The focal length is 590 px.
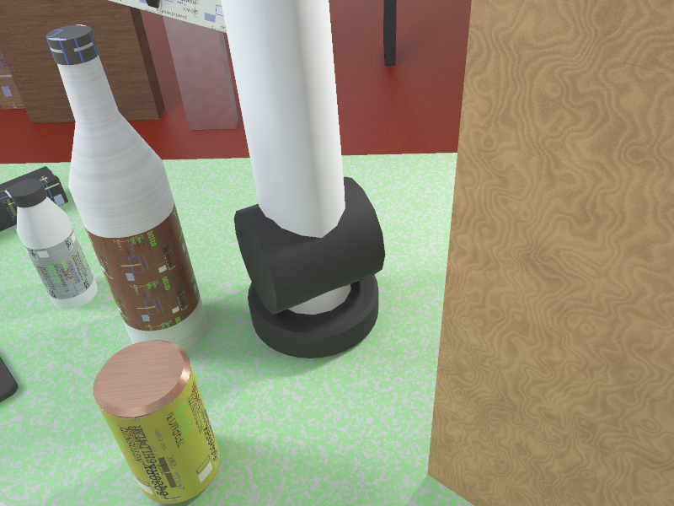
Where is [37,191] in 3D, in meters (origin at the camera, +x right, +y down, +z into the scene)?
(-0.282, -0.058, 0.554)

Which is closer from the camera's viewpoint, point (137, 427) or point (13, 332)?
point (137, 427)

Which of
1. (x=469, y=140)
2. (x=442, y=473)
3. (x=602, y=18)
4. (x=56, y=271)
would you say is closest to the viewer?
(x=602, y=18)

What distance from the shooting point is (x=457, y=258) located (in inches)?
12.47

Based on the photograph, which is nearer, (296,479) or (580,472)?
(580,472)

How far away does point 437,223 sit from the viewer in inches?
28.10

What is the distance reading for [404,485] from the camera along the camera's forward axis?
1.508ft

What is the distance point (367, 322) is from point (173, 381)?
0.221 meters

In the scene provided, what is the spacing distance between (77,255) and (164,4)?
0.995 ft

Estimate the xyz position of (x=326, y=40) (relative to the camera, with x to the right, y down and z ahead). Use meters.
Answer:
(-0.008, -0.153, 0.425)

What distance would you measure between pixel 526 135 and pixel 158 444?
1.024 ft

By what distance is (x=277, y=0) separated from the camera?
15.26 inches

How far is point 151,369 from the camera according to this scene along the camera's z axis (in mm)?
404

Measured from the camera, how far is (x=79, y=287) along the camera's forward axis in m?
0.621

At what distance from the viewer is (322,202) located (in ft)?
1.597

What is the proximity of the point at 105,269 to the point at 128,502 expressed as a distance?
0.190 metres

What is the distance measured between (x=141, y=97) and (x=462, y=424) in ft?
8.831

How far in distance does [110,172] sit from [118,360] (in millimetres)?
142

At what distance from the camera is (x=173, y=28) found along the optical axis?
2.424 metres

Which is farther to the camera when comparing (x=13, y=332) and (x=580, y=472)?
(x=13, y=332)

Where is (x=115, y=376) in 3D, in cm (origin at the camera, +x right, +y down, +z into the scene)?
(-15.1, 8.4, 40.1)

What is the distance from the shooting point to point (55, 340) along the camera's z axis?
596 mm

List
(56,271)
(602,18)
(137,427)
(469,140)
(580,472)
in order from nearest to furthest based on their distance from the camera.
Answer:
(602,18), (469,140), (580,472), (137,427), (56,271)
